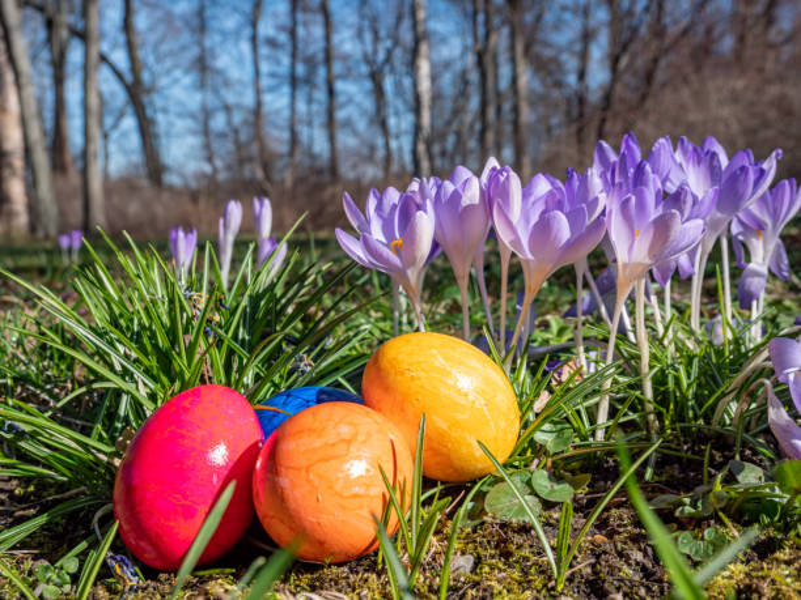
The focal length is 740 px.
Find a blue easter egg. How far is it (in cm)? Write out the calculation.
Pixel: (297, 404)
Edge pixels: (257, 416), (354, 394)
Apparent span = √((354 − 257)² + (416 − 394)²) = 99 px
Real span ≈ 3.5 cm
Depth = focal length × real span ÷ apparent span = 740 × 3.5 ÷ 99 = 26.2 cm
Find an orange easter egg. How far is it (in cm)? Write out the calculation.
Pixel: (330, 480)
Edge pixels: (280, 544), (381, 415)
Apparent span = √((381 − 280)² + (544 − 415)²) = 164 px
Real span ≈ 4.8 cm
Depth = focal length × real span ÷ apparent span = 740 × 4.8 ÷ 164 = 21.7 cm
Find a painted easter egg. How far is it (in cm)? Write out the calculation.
Pixel: (187, 476)
Edge pixels: (144, 562), (231, 390)
Apparent span = √((231 − 144)² + (562 − 390)²) = 193 px
Real span ≈ 5.9 cm
Depth = focal length × real span ÷ apparent span = 740 × 5.9 ÷ 193 = 22.6 cm
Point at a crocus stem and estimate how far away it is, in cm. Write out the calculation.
Pixel: (644, 356)
Edge pixels: (638, 280), (652, 437)
Apparent span = √((652 − 638)² + (437 − 280)²) = 158 px
Real span ≈ 5.5 cm
Depth = focal length × real span ÷ apparent span = 740 × 5.5 ÷ 158 = 25.8 cm
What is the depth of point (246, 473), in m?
0.230
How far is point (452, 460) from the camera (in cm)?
24.1
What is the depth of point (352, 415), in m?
0.226
